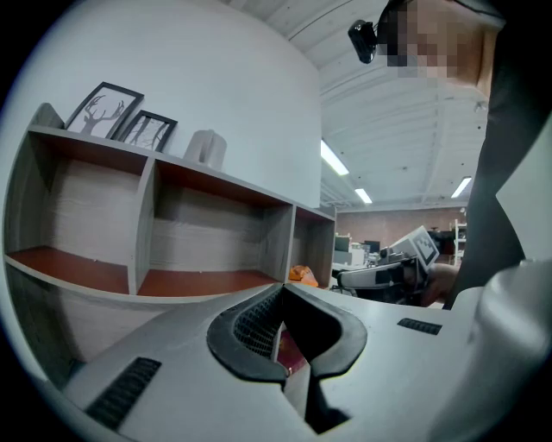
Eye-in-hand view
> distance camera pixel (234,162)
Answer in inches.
14.1 in
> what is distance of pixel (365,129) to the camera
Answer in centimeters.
155.6 cm
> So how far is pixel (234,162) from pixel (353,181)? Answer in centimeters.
380.0 cm
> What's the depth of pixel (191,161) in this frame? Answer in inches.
7.8 in
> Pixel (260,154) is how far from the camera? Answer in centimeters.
42.0 cm
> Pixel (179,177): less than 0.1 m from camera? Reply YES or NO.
NO
